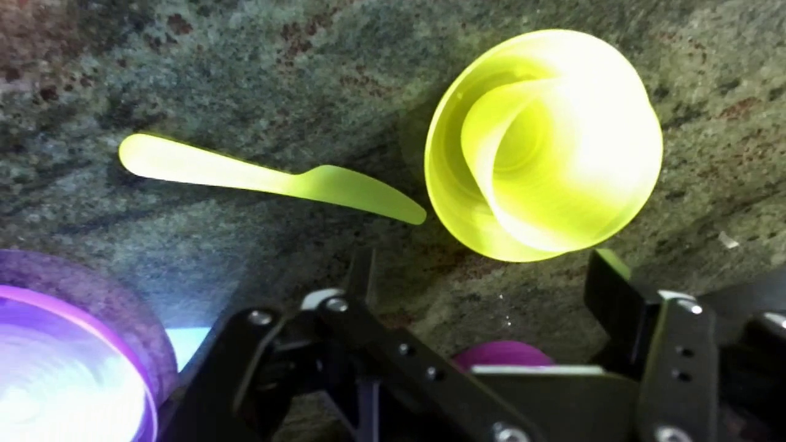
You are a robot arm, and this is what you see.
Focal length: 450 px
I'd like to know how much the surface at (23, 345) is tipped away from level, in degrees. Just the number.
3

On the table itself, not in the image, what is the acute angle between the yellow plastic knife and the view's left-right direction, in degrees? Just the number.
14

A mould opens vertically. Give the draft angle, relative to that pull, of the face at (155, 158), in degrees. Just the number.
84

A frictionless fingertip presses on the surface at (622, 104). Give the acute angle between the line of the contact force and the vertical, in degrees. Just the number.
62

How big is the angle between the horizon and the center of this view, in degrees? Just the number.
66

